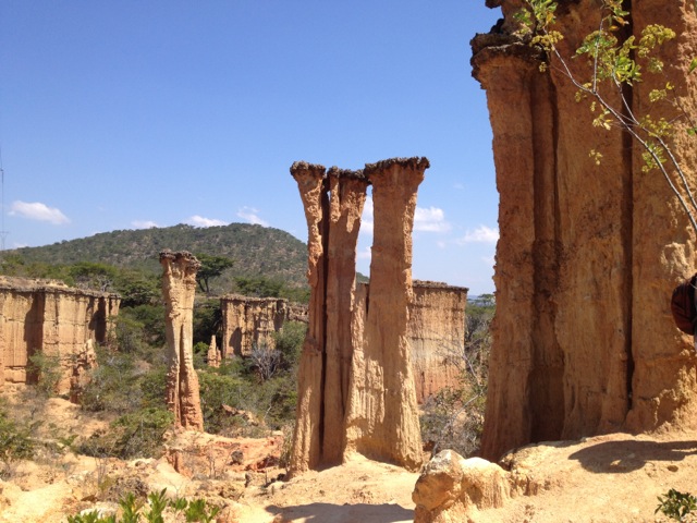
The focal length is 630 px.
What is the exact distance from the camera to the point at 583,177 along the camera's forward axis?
6.85m

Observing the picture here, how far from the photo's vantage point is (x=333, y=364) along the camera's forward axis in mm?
10797

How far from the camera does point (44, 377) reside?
21.9 m

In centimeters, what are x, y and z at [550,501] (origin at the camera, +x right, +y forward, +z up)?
(162, 502, -192)

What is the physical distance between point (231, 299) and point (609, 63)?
96.9 ft

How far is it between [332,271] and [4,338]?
17084 millimetres

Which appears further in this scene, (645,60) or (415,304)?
(415,304)

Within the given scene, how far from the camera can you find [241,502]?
8.15m

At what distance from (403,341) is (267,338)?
2380 centimetres

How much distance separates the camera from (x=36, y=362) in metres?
22.3

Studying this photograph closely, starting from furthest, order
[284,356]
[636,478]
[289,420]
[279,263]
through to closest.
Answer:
[279,263] → [284,356] → [289,420] → [636,478]

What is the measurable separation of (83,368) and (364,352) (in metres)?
15.8

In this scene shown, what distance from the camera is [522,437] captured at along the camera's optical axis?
284 inches

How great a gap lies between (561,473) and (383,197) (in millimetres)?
5928

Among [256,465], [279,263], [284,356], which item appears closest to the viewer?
[256,465]

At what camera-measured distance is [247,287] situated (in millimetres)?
46281

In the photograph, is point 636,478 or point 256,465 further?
point 256,465

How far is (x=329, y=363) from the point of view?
10.8m

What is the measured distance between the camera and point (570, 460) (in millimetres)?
5371

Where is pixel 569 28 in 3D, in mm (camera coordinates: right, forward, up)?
(2416, 6871, 2547)

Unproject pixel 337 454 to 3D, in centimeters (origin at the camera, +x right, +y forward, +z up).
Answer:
(-19, 1048, -323)

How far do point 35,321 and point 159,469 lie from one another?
15.0m
